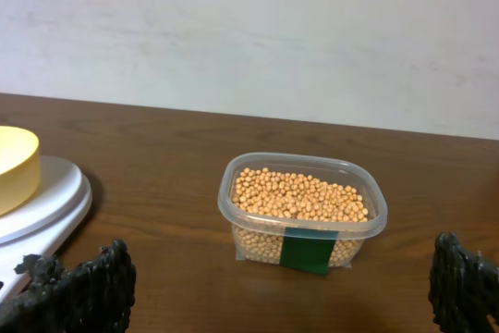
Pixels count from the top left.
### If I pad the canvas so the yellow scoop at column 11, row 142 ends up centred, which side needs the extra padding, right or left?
Left

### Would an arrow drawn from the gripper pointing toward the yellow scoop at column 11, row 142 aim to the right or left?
Left

